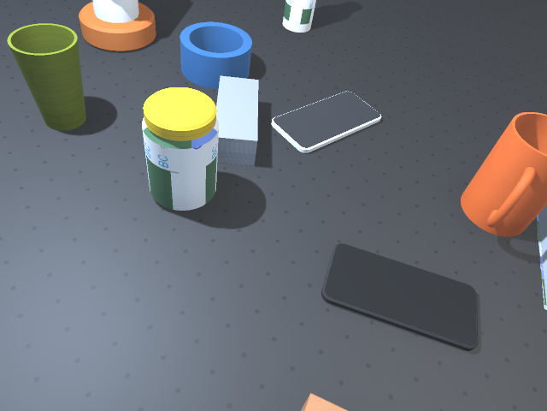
Q1. Range to the spot at <149, 138>?
A1. The spot at <149, 138> sits about 15.1 inches away.

Q2. Please estimate how far the spot at <173, 97> lies from the spot at <62, 72>.
A2. I get 5.7 inches.

Q3. How far is the spot at <432, 319> from where the picture was taken?
A3. It's about 15.4 inches away.

Q4. depth from camera for the phone @ <325, 121>
A4. Roughly 22.6 inches from the viewpoint.

Q5. Q: distance between the phone @ <325, 121> and the block @ <238, 121>?
A5. ~5.3 inches

Q6. Depth-wise, which is further back, the block @ <238, 121> or the spot at <173, 97>?
A6. That would be the block @ <238, 121>.

Q7. For this image, determine the depth of the spot at <436, 287>.
A7. The spot at <436, 287> sits about 16.4 inches away.

Q8. Out of the spot at <355, 122> and the spot at <62, 72>, which is closer in?
A8. Going with the spot at <62, 72>.

